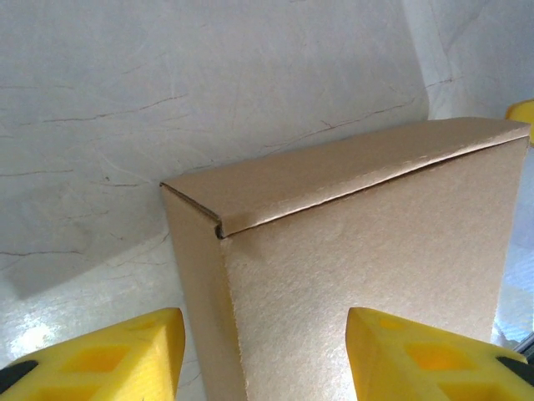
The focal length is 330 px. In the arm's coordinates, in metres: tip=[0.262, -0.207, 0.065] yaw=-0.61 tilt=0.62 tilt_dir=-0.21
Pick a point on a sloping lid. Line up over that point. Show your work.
Sloping lid: at (247, 194)
Going straight down, the gripper lands at: (265, 325)
Gap right in the image ≈ -0.001 m
Gap up in the image ≈ 0.037 m
Image right, in the arm's axes = (cos(yaw), sin(yaw)) = (cos(-0.61), sin(-0.61)) = (0.820, -0.573)
Image up, in the arm's axes = (-sin(yaw), cos(yaw)) = (0.573, 0.820)
Move = gap right * image right + gap up * image up = -0.001 * (0.820, -0.573) + 0.037 * (0.573, 0.820) = (0.020, 0.031) m
Target = tip + move = (0.262, -0.207) + (0.020, 0.031) = (0.282, -0.176) m
Length of the move = sqrt(0.020^2 + 0.031^2) = 0.037 m
Lined up before moving (within 0.02 m)? 0.037 >= 0.02, so no
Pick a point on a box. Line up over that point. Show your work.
Box: at (390, 220)
Going straight down, the gripper lands at: (265, 325)
Gap right in the image ≈ 0.046 m
Gap up in the image ≈ 0.025 m
Image right, in the arm's axes = (cos(yaw), sin(yaw)) = (cos(-0.61), sin(-0.61)) = (0.820, -0.573)
Image up, in the arm's axes = (-sin(yaw), cos(yaw)) = (0.573, 0.820)
Move = gap right * image right + gap up * image up = 0.046 * (0.820, -0.573) + 0.025 * (0.573, 0.820) = (0.052, -0.006) m
Target = tip + move = (0.262, -0.207) + (0.052, -0.006) = (0.314, -0.213) m
Length of the move = sqrt(0.052^2 + (-0.006)^2) = 0.052 m
Lined up before moving (within 0.02 m)? 0.052 >= 0.02, so no
